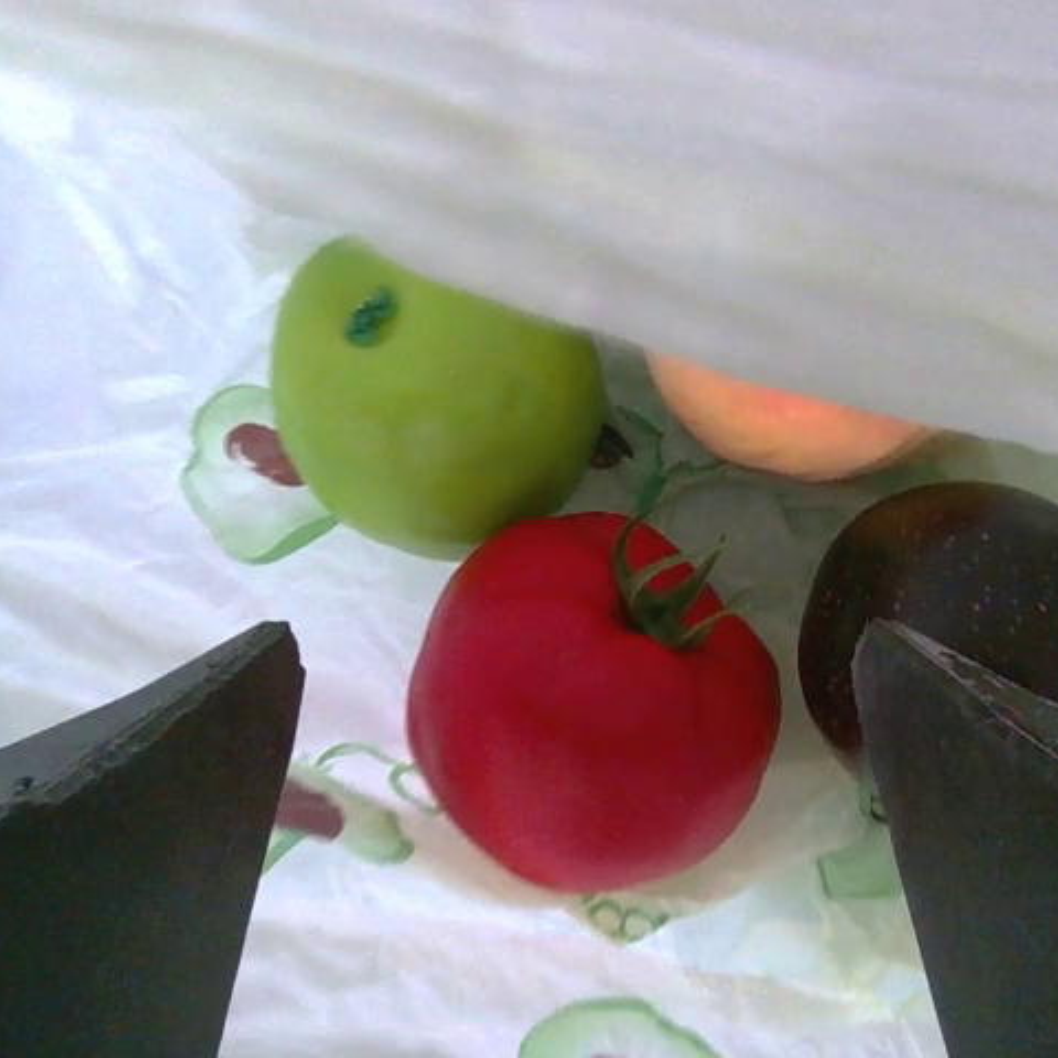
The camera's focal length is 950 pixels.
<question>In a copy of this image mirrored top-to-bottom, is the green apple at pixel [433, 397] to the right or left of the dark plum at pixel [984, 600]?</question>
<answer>left</answer>
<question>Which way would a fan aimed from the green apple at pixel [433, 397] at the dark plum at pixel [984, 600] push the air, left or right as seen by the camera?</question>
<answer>right</answer>
